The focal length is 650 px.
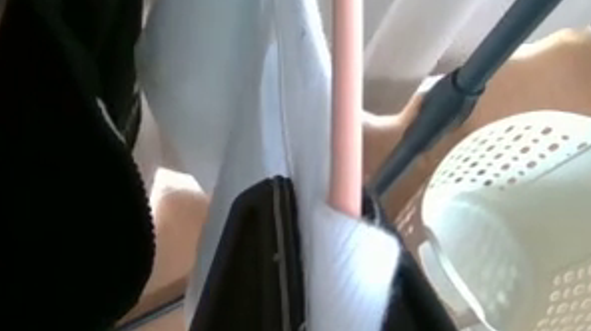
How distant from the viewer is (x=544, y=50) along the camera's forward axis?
1.524 metres

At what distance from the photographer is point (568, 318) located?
113.2 cm

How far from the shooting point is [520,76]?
1.481 meters

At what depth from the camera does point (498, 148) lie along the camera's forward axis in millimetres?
1198

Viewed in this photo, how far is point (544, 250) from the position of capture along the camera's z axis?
4.179 feet

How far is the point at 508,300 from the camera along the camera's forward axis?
1.281 metres

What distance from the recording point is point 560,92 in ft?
4.852

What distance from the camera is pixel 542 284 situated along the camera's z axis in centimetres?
126.0

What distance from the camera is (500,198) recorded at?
1.304 m
